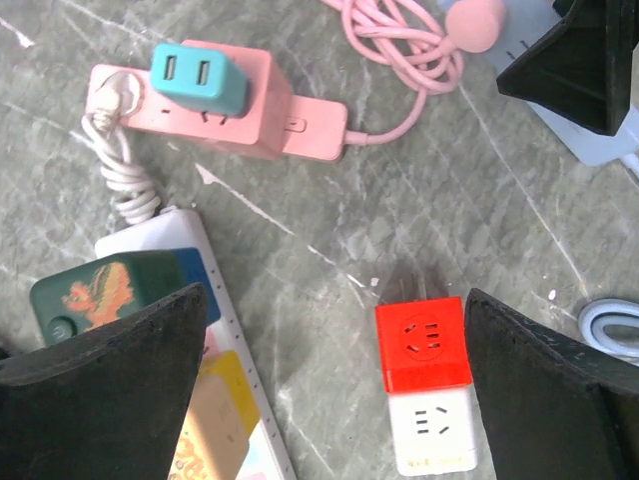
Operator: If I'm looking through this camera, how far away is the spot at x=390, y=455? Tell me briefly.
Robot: 13.8 in, roughly.
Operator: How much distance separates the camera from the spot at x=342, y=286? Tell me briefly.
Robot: Around 13.9 in.
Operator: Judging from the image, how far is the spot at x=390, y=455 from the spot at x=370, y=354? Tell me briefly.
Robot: Estimated: 3.4 in.
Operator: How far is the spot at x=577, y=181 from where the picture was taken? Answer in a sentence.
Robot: It's 12.9 in away.
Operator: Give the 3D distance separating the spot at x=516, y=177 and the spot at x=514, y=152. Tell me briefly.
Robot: Straight line: 0.8 in.
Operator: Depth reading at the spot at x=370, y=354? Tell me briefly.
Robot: 13.8 in.
